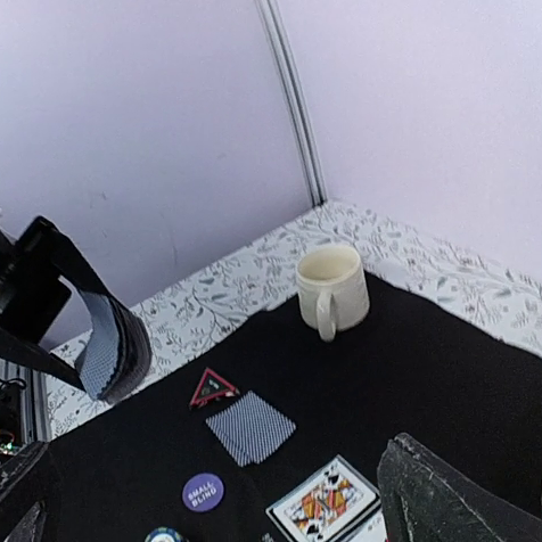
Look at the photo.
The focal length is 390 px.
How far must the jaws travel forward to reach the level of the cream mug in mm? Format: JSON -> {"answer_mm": 353}
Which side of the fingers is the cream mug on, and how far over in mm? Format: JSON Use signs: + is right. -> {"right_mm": 155}
